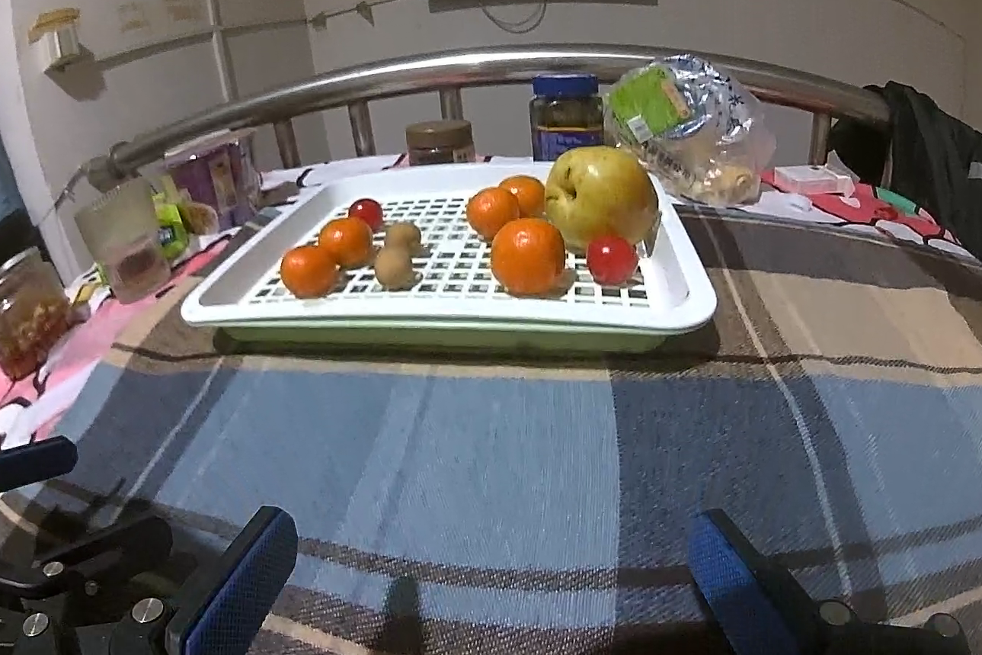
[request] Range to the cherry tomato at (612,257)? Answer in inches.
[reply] 10.0 inches
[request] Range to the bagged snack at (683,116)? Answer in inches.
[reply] 14.5 inches
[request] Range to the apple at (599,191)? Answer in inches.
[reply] 10.0 inches
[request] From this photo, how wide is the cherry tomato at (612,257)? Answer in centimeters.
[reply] 3.0 centimeters
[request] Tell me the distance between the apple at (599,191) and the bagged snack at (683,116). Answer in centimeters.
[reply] 21.7 centimeters
